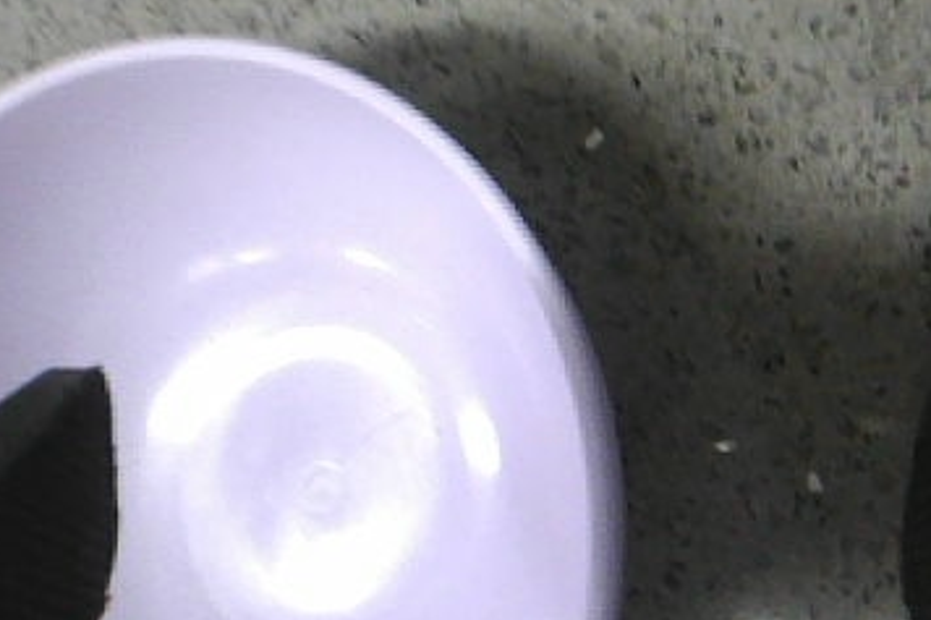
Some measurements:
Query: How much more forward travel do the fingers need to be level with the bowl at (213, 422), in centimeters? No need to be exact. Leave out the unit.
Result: 9
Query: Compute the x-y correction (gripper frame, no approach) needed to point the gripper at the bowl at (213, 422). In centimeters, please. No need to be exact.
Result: 5 left; 5 down
